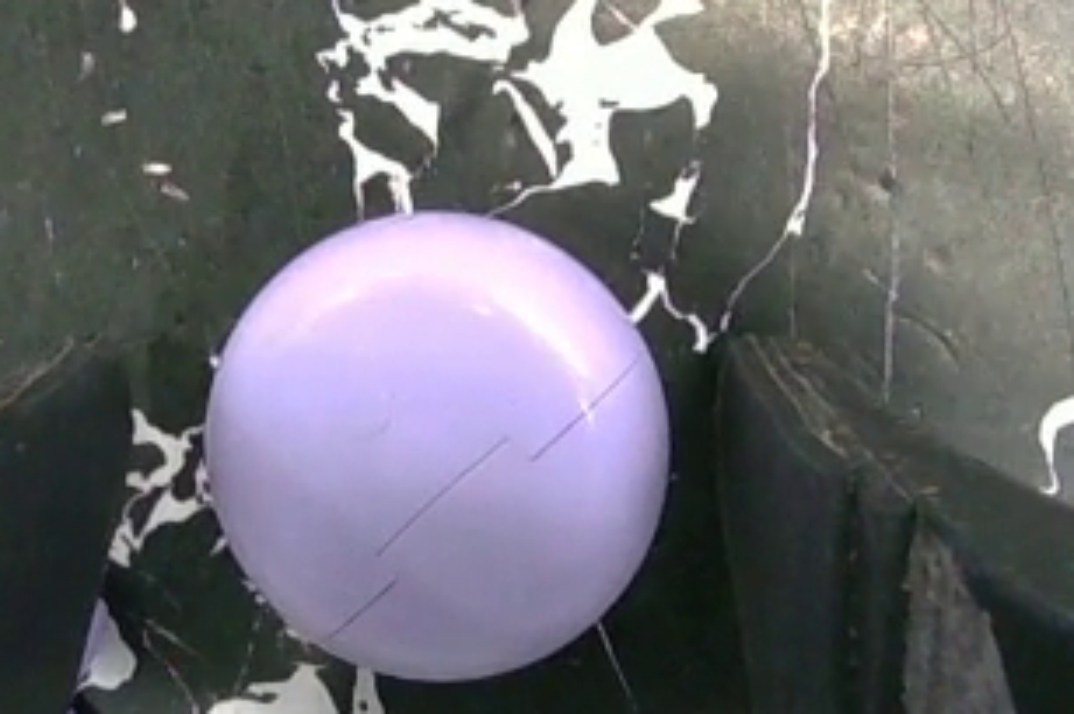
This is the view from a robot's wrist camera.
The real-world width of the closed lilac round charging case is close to 2 inches.
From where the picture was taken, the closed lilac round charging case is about 5 inches away.
